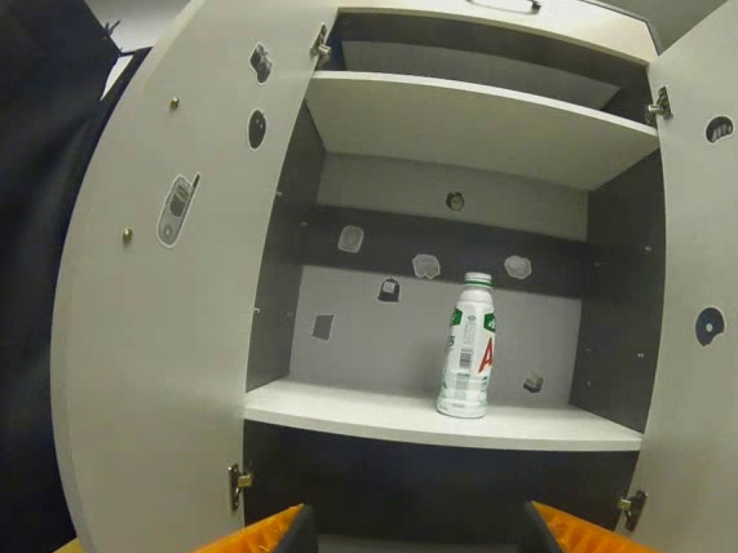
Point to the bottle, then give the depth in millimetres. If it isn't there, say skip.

column 468, row 345, 467 millimetres

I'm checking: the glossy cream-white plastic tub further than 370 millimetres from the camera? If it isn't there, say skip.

skip

